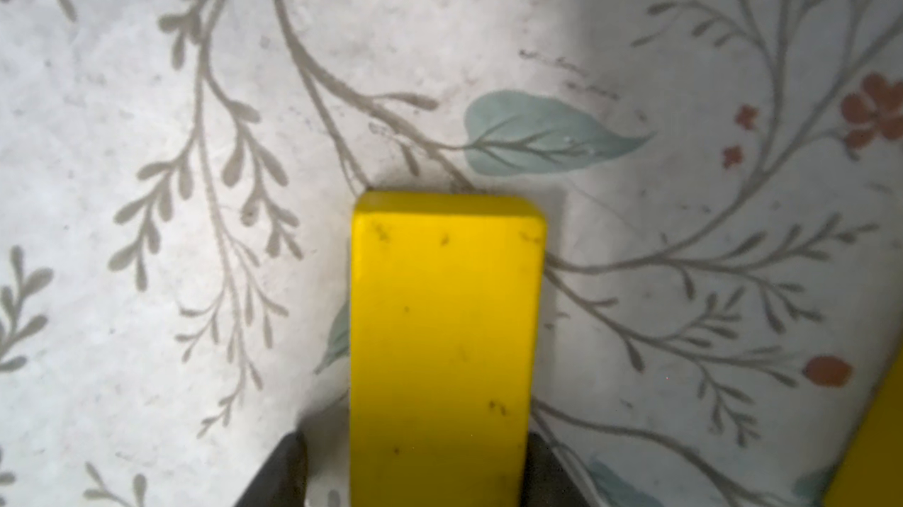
hand move to the long yellow plastic brick located at column 444, row 253:
3 mm right, 48 mm up, 2 mm back
